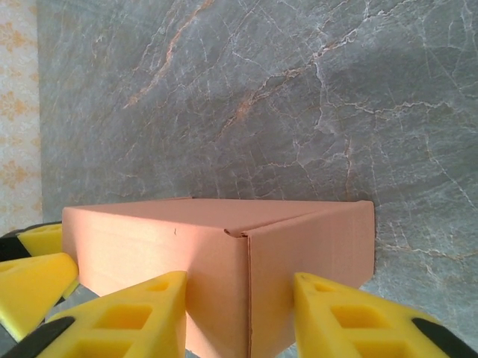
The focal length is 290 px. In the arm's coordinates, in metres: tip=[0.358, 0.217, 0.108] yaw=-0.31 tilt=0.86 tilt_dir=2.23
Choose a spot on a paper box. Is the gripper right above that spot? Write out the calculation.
Paper box: at (187, 239)
Going straight down, the gripper lands at: (243, 286)
Offset right in the image ≈ -0.014 m
Offset up in the image ≈ 0.014 m
Image right, in the arm's axes = (cos(yaw), sin(yaw)) = (cos(-0.31), sin(-0.31)) = (0.952, -0.305)
Image up, in the arm's axes = (-sin(yaw), cos(yaw)) = (0.305, 0.952)
Move = offset right · image right + offset up · image up = -0.014 · (0.952, -0.305) + 0.014 · (0.305, 0.952) = (-0.009, 0.018) m
Goal = tip + move = (0.358, 0.217) + (-0.009, 0.018) = (0.349, 0.235) m
Length of the move = √((-0.009)² + 0.018²) = 0.02012 m
Lined up (within 0.02 m)? 0.02012 ≥ 0.02, so no
